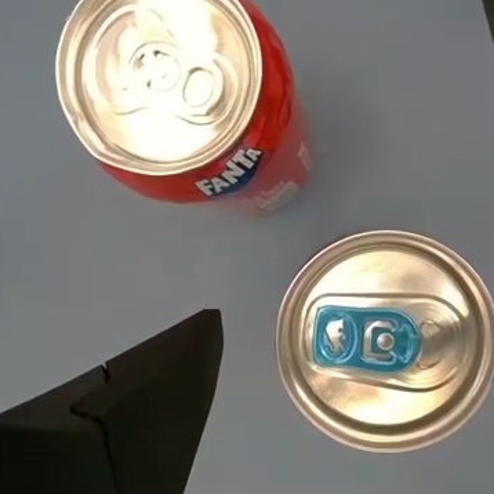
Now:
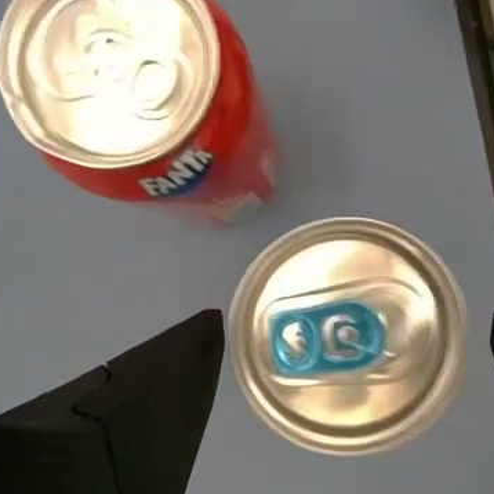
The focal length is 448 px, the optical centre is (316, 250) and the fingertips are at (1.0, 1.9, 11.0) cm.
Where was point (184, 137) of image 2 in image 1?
[235, 139]
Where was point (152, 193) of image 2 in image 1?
[207, 193]
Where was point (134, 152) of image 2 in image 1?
[189, 157]
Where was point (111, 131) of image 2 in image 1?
[169, 140]
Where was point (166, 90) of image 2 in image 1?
[214, 95]
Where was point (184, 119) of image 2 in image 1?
[233, 122]
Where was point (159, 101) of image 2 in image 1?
[208, 106]
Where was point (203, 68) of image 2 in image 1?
[247, 71]
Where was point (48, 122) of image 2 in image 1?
[108, 135]
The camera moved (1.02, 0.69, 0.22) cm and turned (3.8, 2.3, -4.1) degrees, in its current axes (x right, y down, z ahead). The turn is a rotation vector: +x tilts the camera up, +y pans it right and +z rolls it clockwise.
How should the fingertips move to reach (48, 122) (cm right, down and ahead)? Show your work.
Same point in image 1: (108, 135)
Lens distortion: small
Corrected for the turn = (108, 135) rotated by (-3.8, -2.3, 4.1) degrees = (97, 149)
Disparity in x = 97 − 48 = 49 px
Pixels from centre = 97 − 316 = -219 px
Depth = (focal length × move right − pixels from centre × move ahead) / disparity = (448 × 1.02 − (-219) × 0.22) / 49 = (456.96 − (-48.18)) / 49 = 505.14 / 49 = 10.3 cm
Right of the camera = (x − centre x) × depth / focal length = (48 − 316) × 10.3 / 448 = -6.2 cm
Down from the camera = (y − centre y) × depth / focal length = (122 − 250) × 10.3 / 448 = -2.9 cm
Offset = (right, down, depth) − fingertips = (-6.2, -2.9, 10.3) − (1.0, 1.9, 11.0) = (-7.2, -4.8, -0.7) cm
Between the fingers? no
